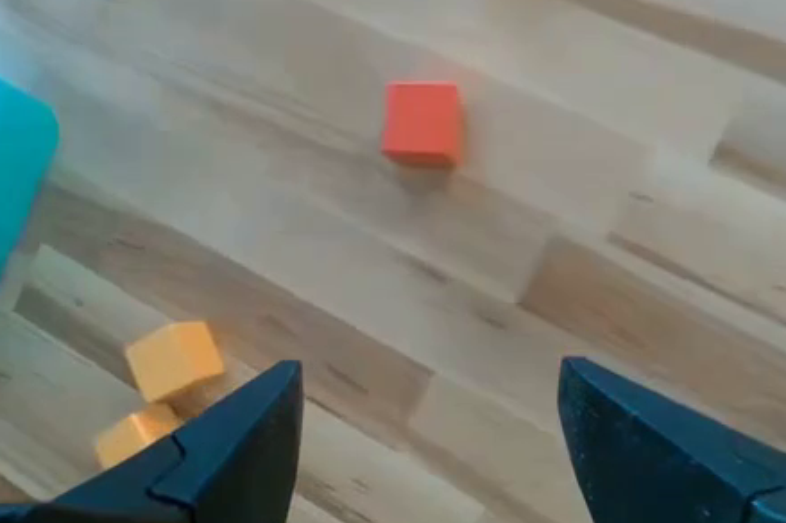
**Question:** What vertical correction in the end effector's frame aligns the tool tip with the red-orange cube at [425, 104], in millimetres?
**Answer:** up 39

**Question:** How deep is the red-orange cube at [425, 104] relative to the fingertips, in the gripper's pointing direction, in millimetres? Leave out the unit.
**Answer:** 164

